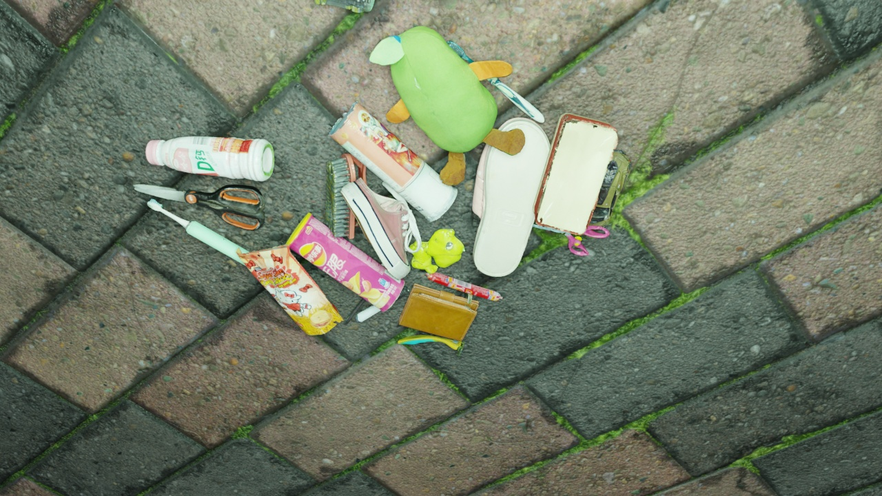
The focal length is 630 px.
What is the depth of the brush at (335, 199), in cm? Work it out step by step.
Edge pixels: (347, 153), (344, 236)
Actual size across the view ≈ 13.9 cm
Size in the image = √((347 − 344)² + (236 − 153)²) = 83 px
Distance from the camera = focal length × actual size / size in the image = 630 × 13.9 / 83 = 105.5 cm
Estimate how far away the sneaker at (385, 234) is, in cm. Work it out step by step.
Edge pixels: (358, 178), (410, 271)
Actual size across the view ≈ 17.6 cm
Size in the image = √((410 − 358)² + (271 − 178)²) = 107 px
Distance from the camera = focal length × actual size / size in the image = 630 × 17.6 / 107 = 103.6 cm
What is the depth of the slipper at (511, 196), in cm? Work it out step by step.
Edge pixels: (524, 117), (488, 276)
Actual size across the view ≈ 26.5 cm
Size in the image = √((524 − 488)² + (276 − 117)²) = 163 px
Distance from the camera = focal length × actual size / size in the image = 630 × 26.5 / 163 = 102.4 cm
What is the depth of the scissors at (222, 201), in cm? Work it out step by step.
Edge pixels: (134, 184), (257, 228)
Actual size across the view ≈ 22.9 cm
Size in the image = √((257 − 134)² + (228 − 184)²) = 131 px
Distance from the camera = focal length × actual size / size in the image = 630 × 22.9 / 131 = 110.1 cm
